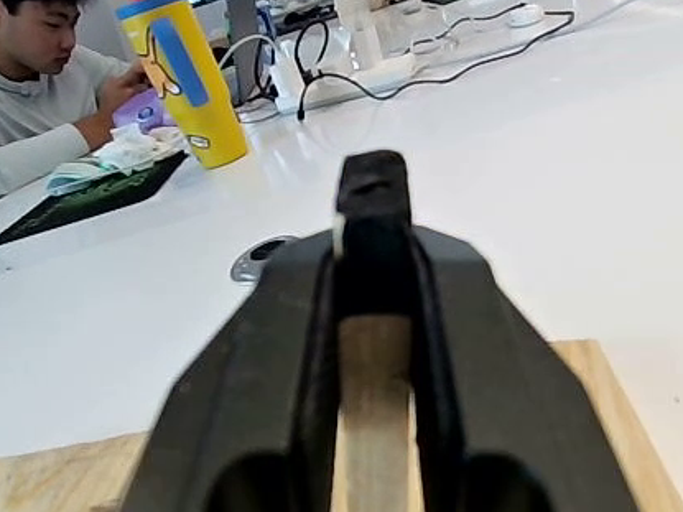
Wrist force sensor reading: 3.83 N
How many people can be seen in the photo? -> There is one person in view.
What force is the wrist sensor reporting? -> The wrist sensor is reporting 3.83 N.
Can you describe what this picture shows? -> A dark gripper is seen up close over a white table, with a yellow tumbler, some cables and a person sitting in the background.
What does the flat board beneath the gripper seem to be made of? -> It seems to be made of wood.
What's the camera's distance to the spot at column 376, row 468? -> That's 9.7 cm.
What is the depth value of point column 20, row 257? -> 58.9 cm, roughly.
